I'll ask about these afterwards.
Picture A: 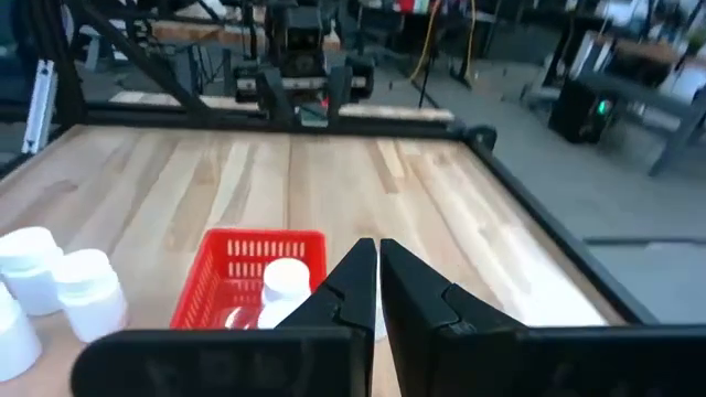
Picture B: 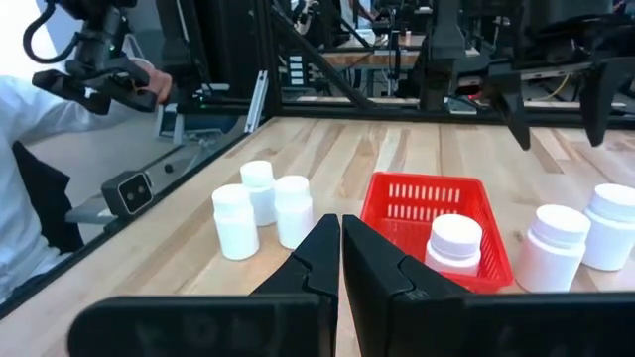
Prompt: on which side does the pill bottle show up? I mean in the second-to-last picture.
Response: left

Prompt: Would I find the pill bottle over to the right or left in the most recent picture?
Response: right

